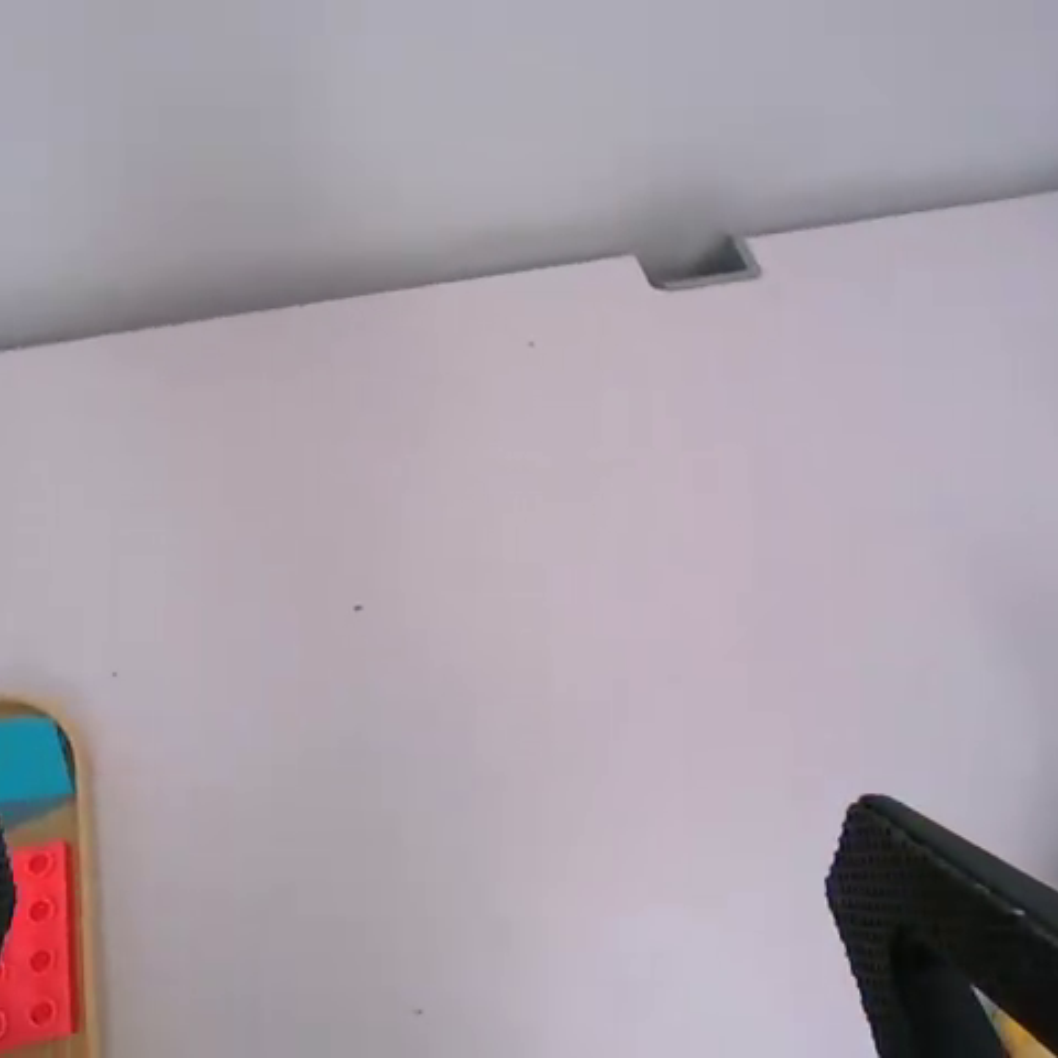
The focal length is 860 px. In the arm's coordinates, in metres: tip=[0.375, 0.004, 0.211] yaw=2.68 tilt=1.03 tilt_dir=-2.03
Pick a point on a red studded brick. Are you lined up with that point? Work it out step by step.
Red studded brick: at (36, 948)
Going straight down, the gripper lands at: (422, 1012)
Error right in the image ≈ -0.133 m
Error up in the image ≈ 0.018 m
Image right, in the arm's axes = (cos(yaw), sin(yaw)) = (cos(2.68), sin(2.68)) = (-0.895, 0.445)
Image up, in the arm's axes = (-sin(yaw), cos(yaw)) = (-0.445, -0.895)
Move = error right × image right + error up × image up = -0.133 × (-0.895, 0.445) + 0.018 × (-0.445, -0.895) = (0.111, -0.075) m
Target = tip + move = (0.375, 0.004) + (0.111, -0.075) = (0.486, -0.071) m
Distance to move = √(0.111² + (-0.075)²) = 0.134 m
Lined up (within 0.02 m)? 0.134 ≥ 0.02, so no
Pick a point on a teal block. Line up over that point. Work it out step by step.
Teal block: at (29, 757)
Going straight down, the gripper lands at: (422, 1012)
Error right in the image ≈ -0.145 m
Error up in the image ≈ 0.081 m
Image right, in the arm's axes = (cos(yaw), sin(yaw)) = (cos(2.68), sin(2.68)) = (-0.895, 0.445)
Image up, in the arm's axes = (-sin(yaw), cos(yaw)) = (-0.445, -0.895)
Move = error right × image right + error up × image up = -0.145 × (-0.895, 0.445) + 0.081 × (-0.445, -0.895) = (0.094, -0.137) m
Target = tip + move = (0.375, 0.004) + (0.094, -0.137) = (0.469, -0.133) m
Distance to move = √(0.094² + (-0.137)²) = 0.166 m
Lined up before moving (within 0.02 m)? 0.166 ≥ 0.02, so no
